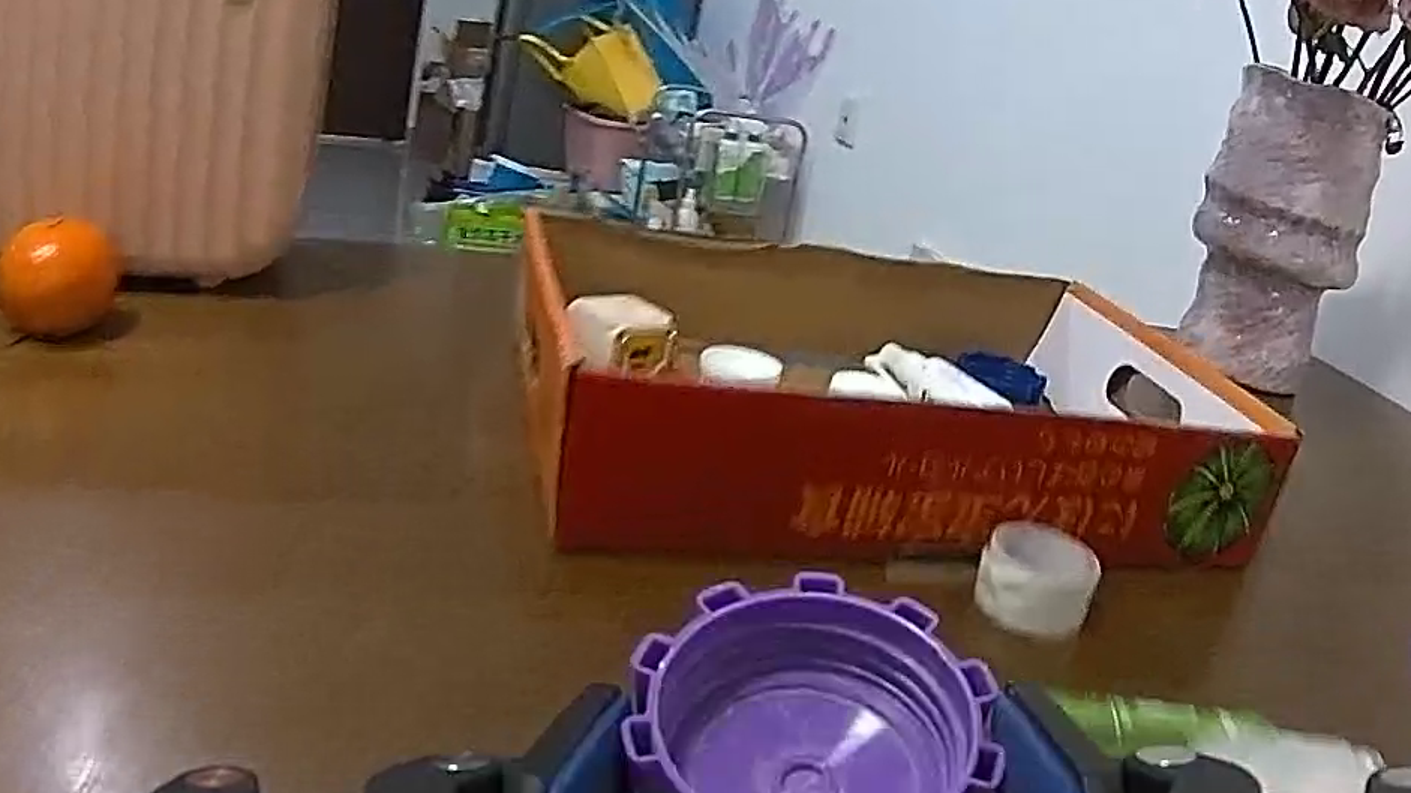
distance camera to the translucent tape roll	39.2 centimeters
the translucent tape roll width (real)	4.4 centimeters
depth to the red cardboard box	41.3 centimeters
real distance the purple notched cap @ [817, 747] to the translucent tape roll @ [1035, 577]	26.0 centimeters
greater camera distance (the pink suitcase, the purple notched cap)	the pink suitcase
